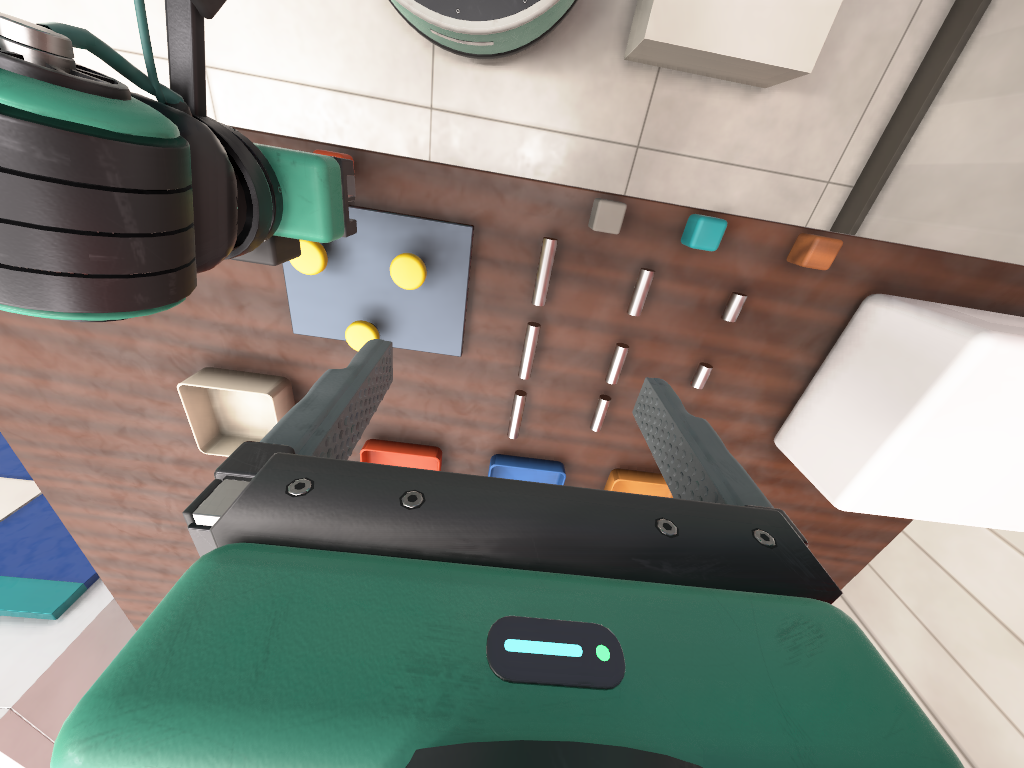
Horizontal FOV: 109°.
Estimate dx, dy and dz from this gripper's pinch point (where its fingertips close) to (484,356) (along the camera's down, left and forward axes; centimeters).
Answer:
(-3.2, 3.7, 29.3)

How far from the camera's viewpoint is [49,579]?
38.24 inches

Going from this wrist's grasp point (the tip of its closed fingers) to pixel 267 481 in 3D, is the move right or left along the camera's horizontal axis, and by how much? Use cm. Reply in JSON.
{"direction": "left", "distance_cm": 4.8}

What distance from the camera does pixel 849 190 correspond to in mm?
1123

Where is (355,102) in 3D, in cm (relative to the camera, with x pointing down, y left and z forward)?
(-78.3, 43.5, 102.1)

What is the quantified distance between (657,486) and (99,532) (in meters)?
0.937

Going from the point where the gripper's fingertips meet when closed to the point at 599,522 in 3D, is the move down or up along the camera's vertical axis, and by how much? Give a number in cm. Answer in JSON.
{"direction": "down", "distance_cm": 3.0}

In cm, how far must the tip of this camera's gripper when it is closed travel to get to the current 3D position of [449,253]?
26.9

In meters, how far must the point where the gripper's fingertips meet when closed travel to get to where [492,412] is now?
0.339

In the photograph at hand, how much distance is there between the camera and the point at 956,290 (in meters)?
0.414

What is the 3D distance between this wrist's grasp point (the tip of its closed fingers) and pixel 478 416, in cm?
34.6

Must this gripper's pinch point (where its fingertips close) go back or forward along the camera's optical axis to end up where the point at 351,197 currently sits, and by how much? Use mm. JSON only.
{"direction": "forward", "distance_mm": 85}

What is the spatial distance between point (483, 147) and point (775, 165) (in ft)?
2.846

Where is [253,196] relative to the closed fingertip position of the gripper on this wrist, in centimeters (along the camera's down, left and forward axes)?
(-9.3, 13.4, 2.2)

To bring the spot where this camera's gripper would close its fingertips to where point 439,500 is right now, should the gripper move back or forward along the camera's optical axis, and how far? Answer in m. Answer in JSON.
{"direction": "back", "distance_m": 0.094}

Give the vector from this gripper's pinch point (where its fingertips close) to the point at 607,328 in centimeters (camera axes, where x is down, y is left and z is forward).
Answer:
(-6.4, -11.1, 27.4)

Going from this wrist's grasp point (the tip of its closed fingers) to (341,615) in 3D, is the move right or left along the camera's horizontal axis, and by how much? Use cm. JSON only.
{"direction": "left", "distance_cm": 2.6}

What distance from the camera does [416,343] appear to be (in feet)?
1.439

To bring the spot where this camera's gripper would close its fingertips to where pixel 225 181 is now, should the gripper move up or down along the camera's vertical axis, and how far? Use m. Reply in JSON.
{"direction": "up", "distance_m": 0.094}

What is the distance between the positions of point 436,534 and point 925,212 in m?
1.449
